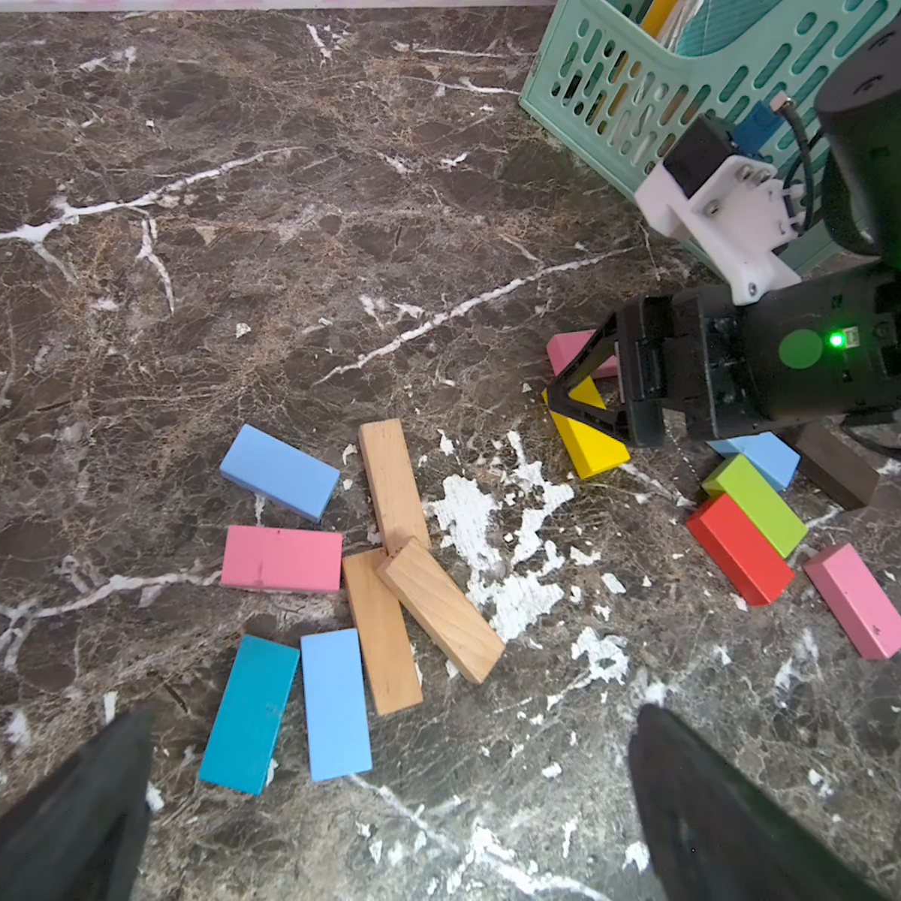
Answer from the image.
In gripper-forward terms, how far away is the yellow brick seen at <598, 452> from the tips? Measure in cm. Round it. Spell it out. twenty-two centimetres
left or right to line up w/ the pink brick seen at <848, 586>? right
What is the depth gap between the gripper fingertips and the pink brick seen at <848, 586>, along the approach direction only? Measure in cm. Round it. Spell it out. eighteen centimetres
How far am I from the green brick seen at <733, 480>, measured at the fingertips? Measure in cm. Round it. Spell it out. thirty-two centimetres
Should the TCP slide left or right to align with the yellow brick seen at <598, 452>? right
